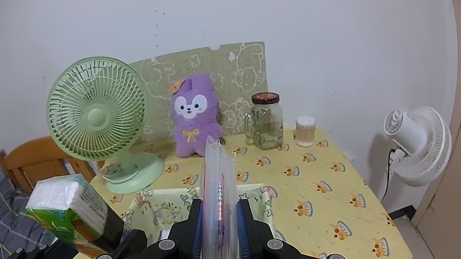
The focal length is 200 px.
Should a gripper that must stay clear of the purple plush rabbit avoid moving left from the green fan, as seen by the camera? No.
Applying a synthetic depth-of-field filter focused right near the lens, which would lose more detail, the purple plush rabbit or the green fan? The purple plush rabbit.
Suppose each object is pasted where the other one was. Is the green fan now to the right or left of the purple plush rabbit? Right.
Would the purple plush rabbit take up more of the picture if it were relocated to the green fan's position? Yes.
